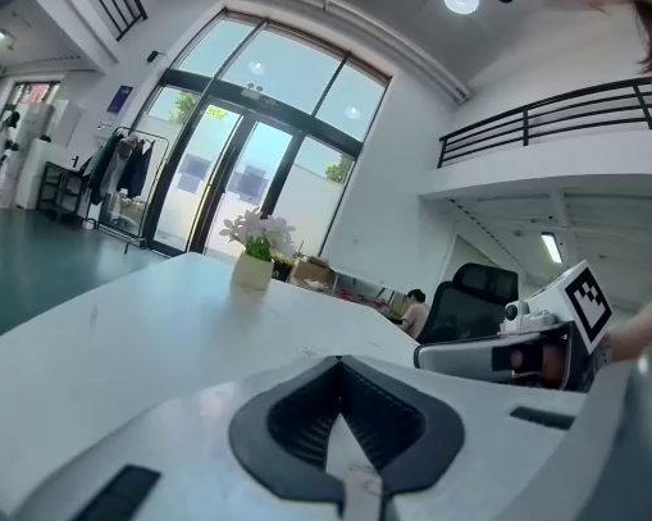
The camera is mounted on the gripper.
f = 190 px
Input: Is the surface at (338,327) more than 0.3 m from where the picture was taken?
(1) Yes
(2) No
Output: (1) Yes
Input: Quick one: depth of the surface at (185,373)?
(1) 0.15 m
(2) 0.27 m
(3) 0.48 m
Output: (1) 0.15 m
Input: How far does the surface at (185,373) sit from the surface at (158,250)?
(1) 1.81 m
(2) 3.24 m
Output: (2) 3.24 m
